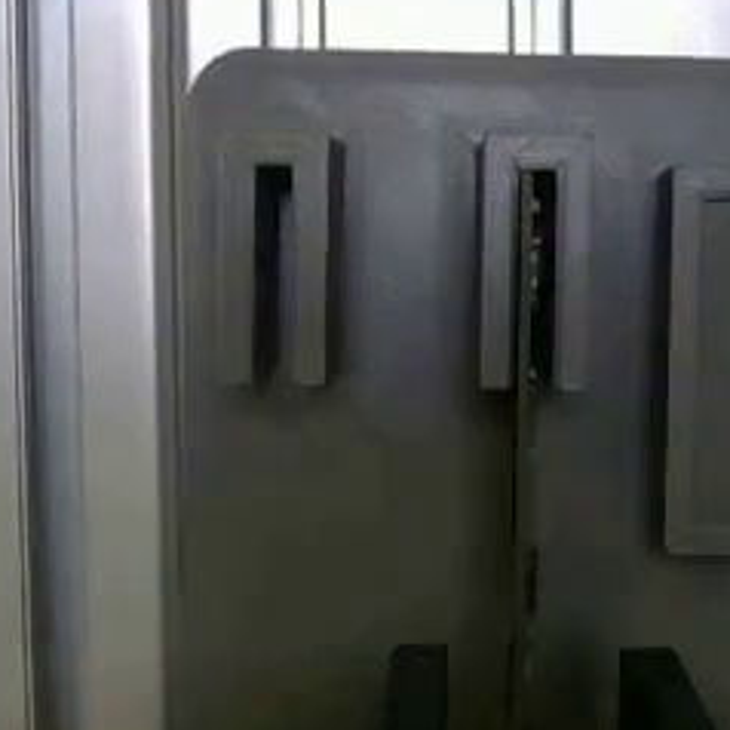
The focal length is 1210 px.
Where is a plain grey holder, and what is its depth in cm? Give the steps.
Position in the image: (253, 154)
Edge pixels: (220, 258), (330, 260)
Apparent size = sqrt((330 - 220)**2 + (260 - 258)**2) = 110 px
Actual size ~ 1.5 cm
Distance = focal length * actual size / apparent size = 1210 * 1.5 / 110 = 16.5 cm
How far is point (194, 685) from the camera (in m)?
0.191
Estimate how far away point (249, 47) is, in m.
0.192
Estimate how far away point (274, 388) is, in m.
0.188
